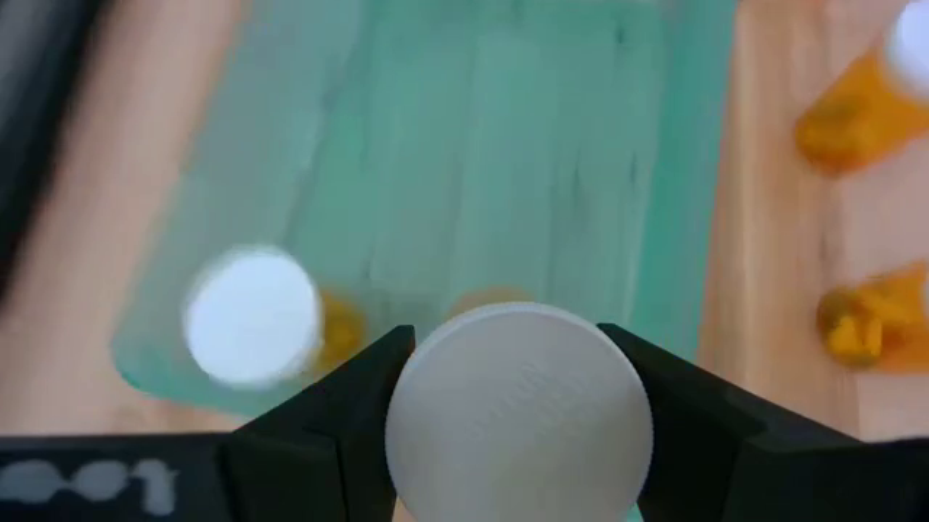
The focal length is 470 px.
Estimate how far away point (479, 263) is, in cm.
22.0
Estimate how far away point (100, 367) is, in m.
0.221
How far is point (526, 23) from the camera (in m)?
0.249
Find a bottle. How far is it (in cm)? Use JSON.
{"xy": [862, 121], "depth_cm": 18.8}
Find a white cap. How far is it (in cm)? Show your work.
Position in the image: (253, 313)
Edge pixels: (252, 247), (252, 387)
Size in the image = 387 - 247 = 140 px
Physical size: about 4.6 cm
Distance from the camera = focal length * physical size / size in the image = 470 * 4.6 / 140 = 15.4 cm
